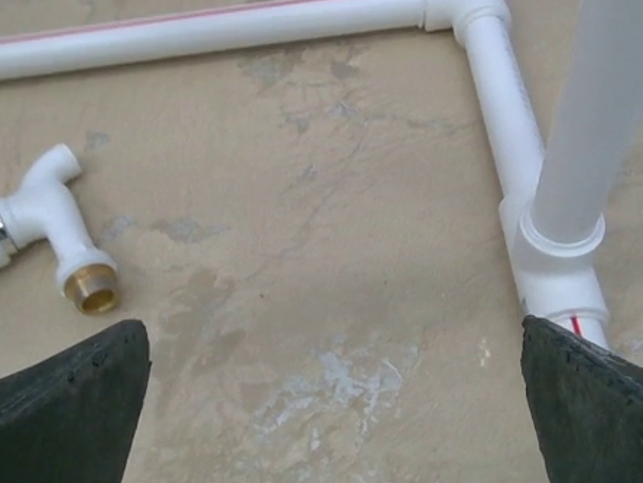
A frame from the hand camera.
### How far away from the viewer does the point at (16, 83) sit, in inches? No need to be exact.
16

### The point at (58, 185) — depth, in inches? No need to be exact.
13

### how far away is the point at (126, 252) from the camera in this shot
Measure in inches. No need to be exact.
13

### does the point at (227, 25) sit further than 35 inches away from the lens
nope

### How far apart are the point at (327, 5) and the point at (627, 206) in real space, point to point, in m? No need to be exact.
0.21

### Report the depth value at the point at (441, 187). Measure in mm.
324

